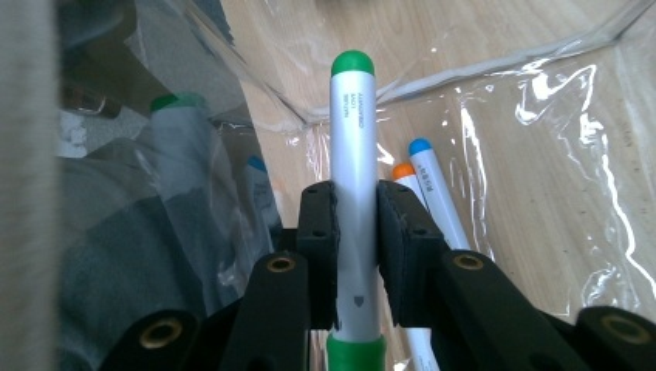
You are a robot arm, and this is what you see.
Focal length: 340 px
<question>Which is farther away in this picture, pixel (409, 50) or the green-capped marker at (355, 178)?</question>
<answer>pixel (409, 50)</answer>
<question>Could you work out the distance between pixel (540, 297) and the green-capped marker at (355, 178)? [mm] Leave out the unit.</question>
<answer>162</answer>
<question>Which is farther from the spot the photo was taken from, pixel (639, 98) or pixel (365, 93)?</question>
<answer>pixel (639, 98)</answer>
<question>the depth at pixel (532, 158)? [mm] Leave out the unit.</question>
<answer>206</answer>
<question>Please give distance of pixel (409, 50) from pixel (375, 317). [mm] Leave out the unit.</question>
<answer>195</answer>
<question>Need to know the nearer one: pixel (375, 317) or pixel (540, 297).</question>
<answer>pixel (375, 317)</answer>
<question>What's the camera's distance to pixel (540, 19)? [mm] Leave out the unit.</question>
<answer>213</answer>
